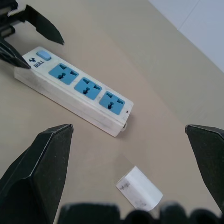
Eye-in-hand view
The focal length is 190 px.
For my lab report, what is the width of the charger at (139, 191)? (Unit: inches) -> 1.8
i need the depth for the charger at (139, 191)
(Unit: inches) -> 8.1
